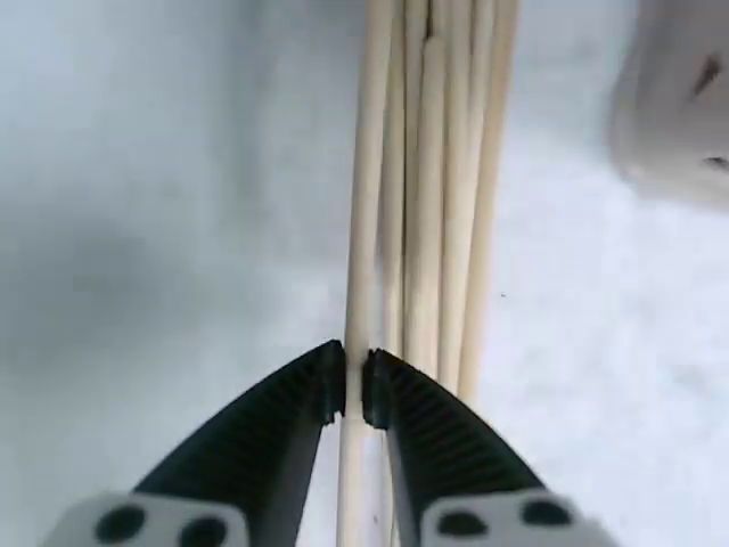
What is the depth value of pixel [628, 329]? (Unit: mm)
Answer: 159 millimetres
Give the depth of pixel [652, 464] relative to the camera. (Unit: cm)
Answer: 17 centimetres
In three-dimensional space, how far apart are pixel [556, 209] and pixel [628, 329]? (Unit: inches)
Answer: 2 inches
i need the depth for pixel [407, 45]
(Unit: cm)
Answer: 13 centimetres
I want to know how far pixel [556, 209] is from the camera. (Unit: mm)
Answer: 150 millimetres
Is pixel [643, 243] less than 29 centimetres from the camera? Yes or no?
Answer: yes
